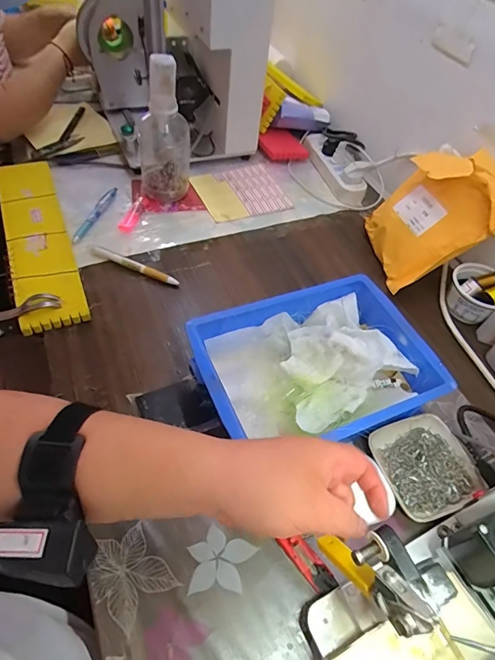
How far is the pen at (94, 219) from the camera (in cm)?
64.0
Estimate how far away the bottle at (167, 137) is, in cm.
62.5
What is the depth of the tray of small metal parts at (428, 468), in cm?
43.0
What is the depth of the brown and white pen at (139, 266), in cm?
58.5
